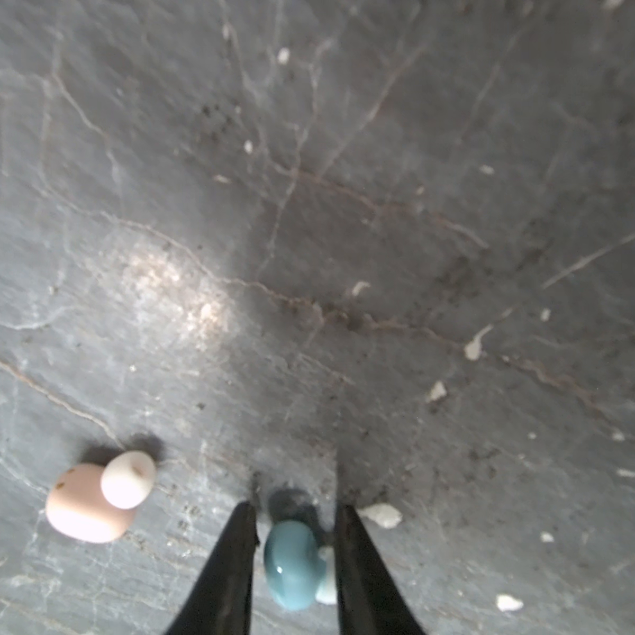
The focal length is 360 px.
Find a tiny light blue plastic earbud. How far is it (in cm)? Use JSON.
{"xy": [294, 565], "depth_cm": 9.1}
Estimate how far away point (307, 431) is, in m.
0.09
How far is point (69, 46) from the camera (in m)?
0.06
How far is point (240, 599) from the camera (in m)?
0.06
